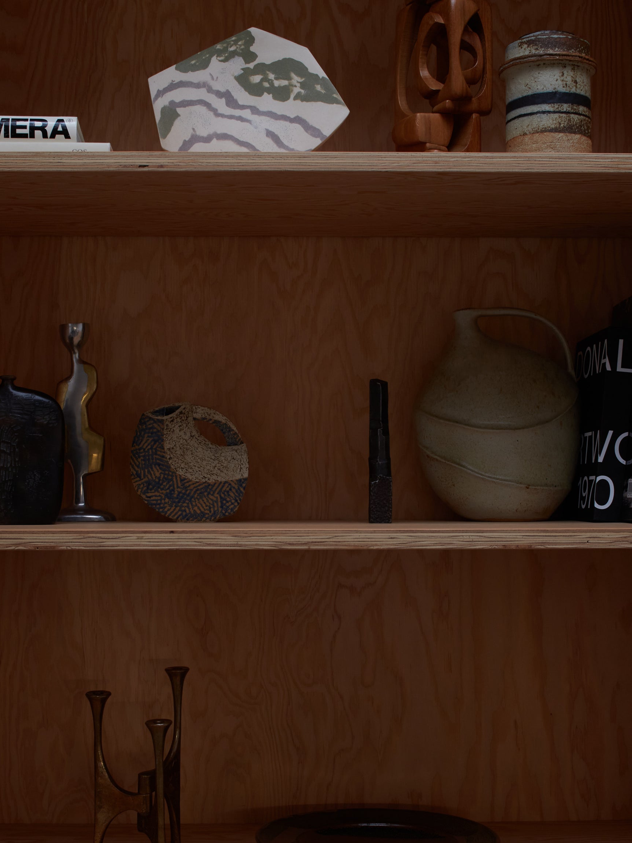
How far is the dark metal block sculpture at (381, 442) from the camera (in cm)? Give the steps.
Endpoints: (378, 379), (380, 522)
Actual span ≈ 19.6 cm
Span in the image = √((380 − 378)² + (522 − 379)²) = 143 px
Focal length ≈ 870 px
Distance = focal length × actual span ÷ span in the image = 870 × 19.6 ÷ 143 = 119.2 cm
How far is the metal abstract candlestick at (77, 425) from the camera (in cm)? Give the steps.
Endpoints: (83, 322), (86, 522)
Actual span ≈ 29.3 cm
Span in the image = √((86 − 83)² + (522 − 322)²) = 200 px
Distance = focal length × actual span ÷ span in the image = 870 × 29.3 ÷ 200 = 127.5 cm
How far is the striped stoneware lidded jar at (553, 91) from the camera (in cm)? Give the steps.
Endpoints: (547, 30), (547, 152)
Actual span ≈ 16.0 cm
Span in the image = 152 − 30 = 122 px
Distance = focal length × actual span ÷ span in the image = 870 × 16.0 ÷ 122 = 114.1 cm
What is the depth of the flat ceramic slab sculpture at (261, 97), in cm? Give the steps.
Endpoints: (151, 99), (343, 100)
Actual span ≈ 25.8 cm
Span in the image = √((343 − 151)² + (100 − 99)²) = 192 px
Distance = focal length × actual span ÷ span in the image = 870 × 25.8 ÷ 192 = 116.9 cm
